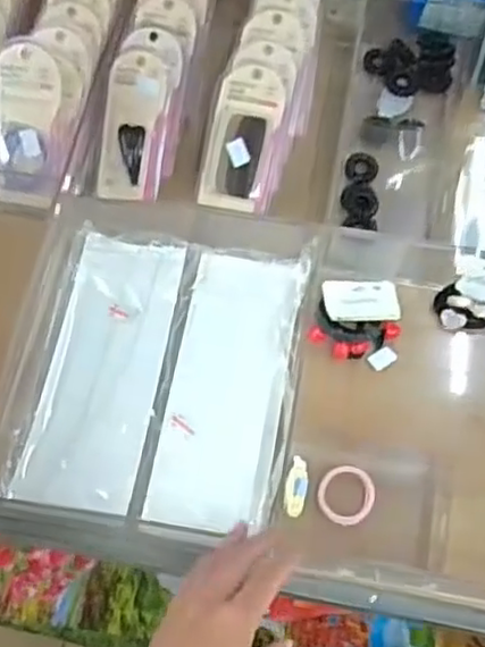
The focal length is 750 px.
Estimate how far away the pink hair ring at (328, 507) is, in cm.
62.4
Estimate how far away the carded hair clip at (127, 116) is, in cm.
72.0
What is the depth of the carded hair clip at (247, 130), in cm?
71.5
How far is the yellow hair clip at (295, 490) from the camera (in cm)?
62.1
